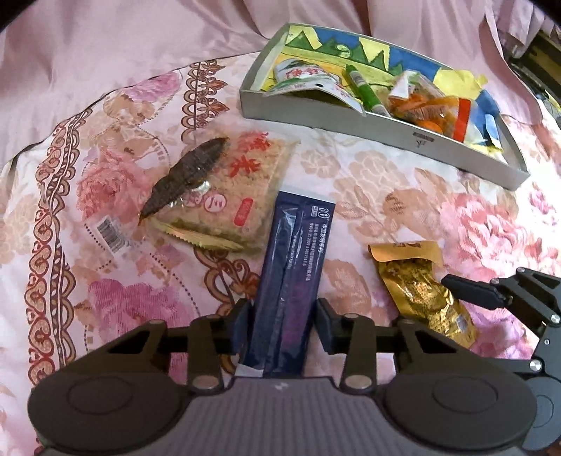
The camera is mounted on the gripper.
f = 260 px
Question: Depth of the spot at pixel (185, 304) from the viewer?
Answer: I'd estimate 15.5 cm.

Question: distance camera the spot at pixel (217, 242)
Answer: Looks like 17.1 cm.

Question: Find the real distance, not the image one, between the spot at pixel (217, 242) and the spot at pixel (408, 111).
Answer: Close to 24.3 cm.

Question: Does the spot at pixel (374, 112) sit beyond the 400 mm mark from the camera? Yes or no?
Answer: No.

